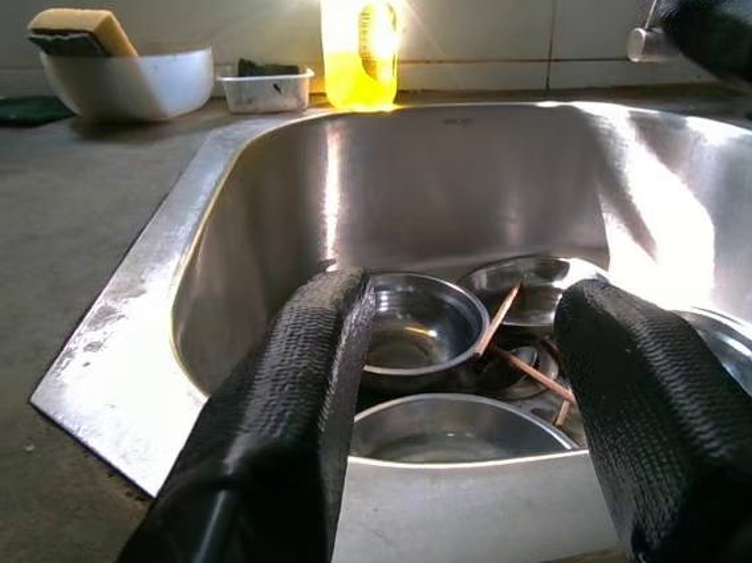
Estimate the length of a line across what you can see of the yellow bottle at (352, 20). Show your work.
True size ≈ 7.0 cm
Edge pixels: (323, 22), (395, 18)
Apparent size = √((395 - 323)² + (22 - 18)²) = 72 px
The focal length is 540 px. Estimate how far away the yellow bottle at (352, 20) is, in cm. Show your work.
Distance = focal length · true size / apparent size = 540 · 7.0 / 72 = 52.5 cm
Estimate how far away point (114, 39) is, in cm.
41.7
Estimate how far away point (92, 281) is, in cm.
21.4
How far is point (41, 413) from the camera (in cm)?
14.4
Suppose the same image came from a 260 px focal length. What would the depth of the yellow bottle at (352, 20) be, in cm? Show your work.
Distance = focal length · true size / apparent size = 260 · 7.0 / 72 = 25.3 cm
